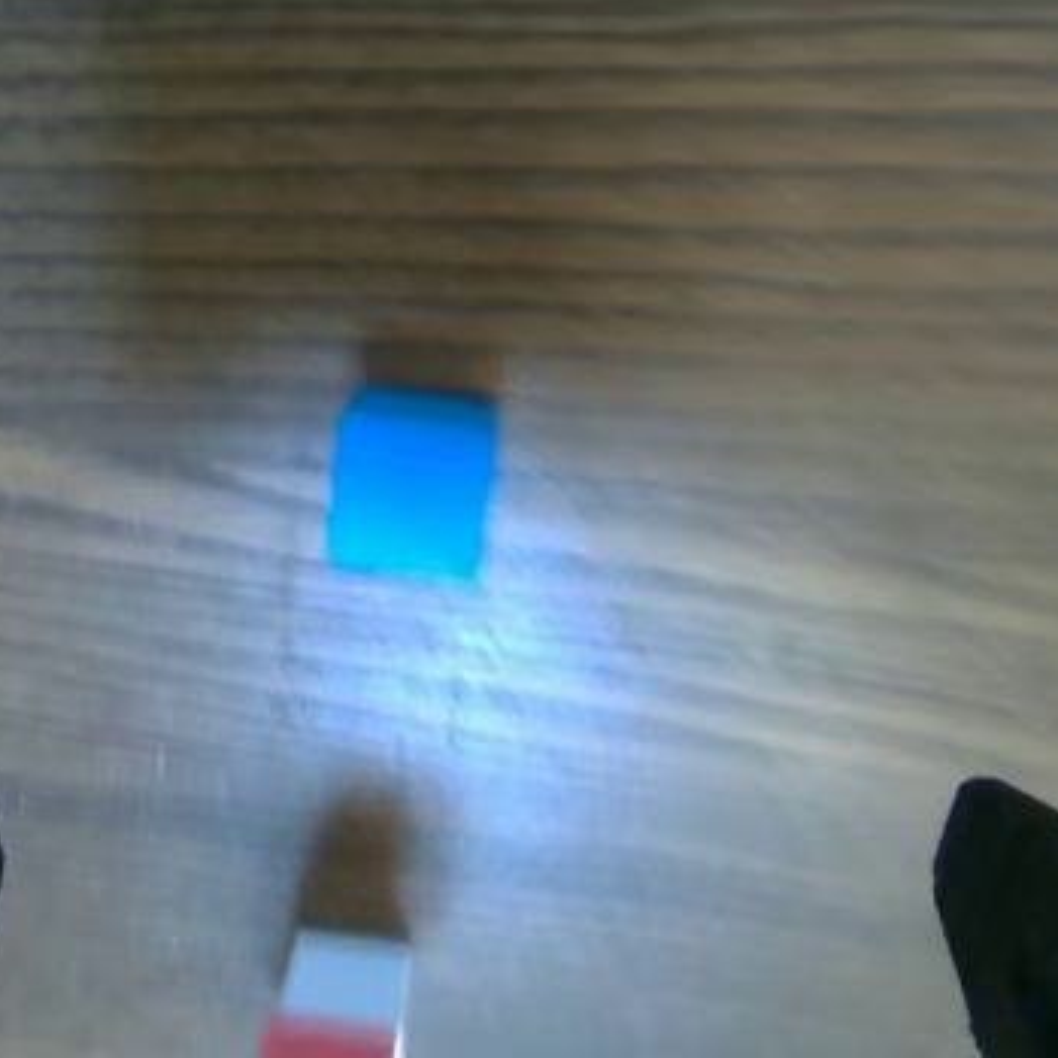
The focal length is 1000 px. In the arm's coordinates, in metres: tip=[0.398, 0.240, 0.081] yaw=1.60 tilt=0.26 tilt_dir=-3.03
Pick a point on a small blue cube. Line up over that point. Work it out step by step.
Small blue cube: pixel (413, 486)
Going straight down, the gripper lands at: (478, 568)
Gap right in the picture: about -0.010 m
Gap up in the picture: about 0.021 m
Picture right, in the arm's axes = (cos(yaw), sin(yaw)) = (cos(1.60), sin(1.60)) = (-0.029, 1.000)
Picture up, in the arm's axes = (-sin(yaw), cos(yaw)) = (-1.000, -0.029)
Move = gap right * picture right + gap up * picture up = -0.010 * (-0.029, 1.000) + 0.021 * (-1.000, -0.029) = (-0.021, -0.011) m
New position = tip + move = (0.398, 0.240) + (-0.021, -0.011) = (0.377, 0.229) m
Length of the move = sqrt((-0.021)^2 + (-0.011)^2) = 0.024 m
Lined up to begin with (within 0.02 m)? 0.024 >= 0.02, so no
